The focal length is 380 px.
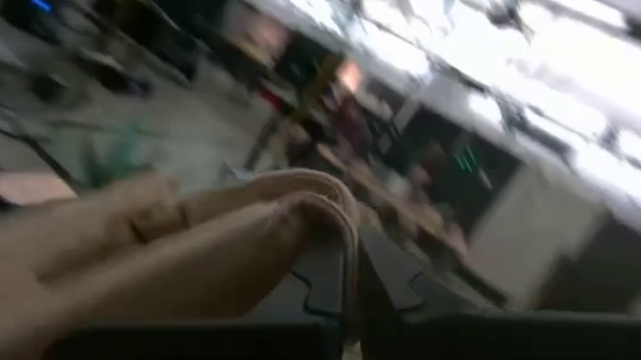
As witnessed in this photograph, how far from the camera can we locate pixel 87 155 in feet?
8.57

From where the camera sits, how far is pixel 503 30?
12.060 feet

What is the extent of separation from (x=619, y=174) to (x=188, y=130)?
432.4 cm

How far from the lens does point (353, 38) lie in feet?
13.51

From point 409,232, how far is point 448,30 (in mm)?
2180

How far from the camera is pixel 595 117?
3.62 metres

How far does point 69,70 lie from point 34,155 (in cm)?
179.5

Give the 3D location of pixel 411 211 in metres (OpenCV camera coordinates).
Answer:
(0.618, 0.217, 2.580)

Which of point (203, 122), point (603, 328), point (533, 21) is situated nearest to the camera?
point (603, 328)

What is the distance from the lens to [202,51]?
4.80m

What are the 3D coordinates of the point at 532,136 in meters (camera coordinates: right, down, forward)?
(2.098, -0.433, 3.767)

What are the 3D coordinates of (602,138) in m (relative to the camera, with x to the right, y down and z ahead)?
(2.680, -0.394, 3.630)

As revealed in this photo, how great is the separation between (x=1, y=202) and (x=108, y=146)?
101.89 inches

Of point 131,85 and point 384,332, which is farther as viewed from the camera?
point 131,85

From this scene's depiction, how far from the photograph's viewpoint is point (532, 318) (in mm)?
36

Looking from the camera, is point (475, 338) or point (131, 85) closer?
point (475, 338)

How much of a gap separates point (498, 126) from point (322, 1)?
2.35 m

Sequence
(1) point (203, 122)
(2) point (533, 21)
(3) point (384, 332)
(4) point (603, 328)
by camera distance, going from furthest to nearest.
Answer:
(1) point (203, 122) → (2) point (533, 21) → (3) point (384, 332) → (4) point (603, 328)

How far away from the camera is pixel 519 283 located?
12.628 ft

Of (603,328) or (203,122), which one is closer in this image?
(603,328)

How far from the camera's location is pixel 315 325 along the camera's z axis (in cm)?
3.5

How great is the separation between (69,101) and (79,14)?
172.2 centimetres

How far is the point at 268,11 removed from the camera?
178.04 inches
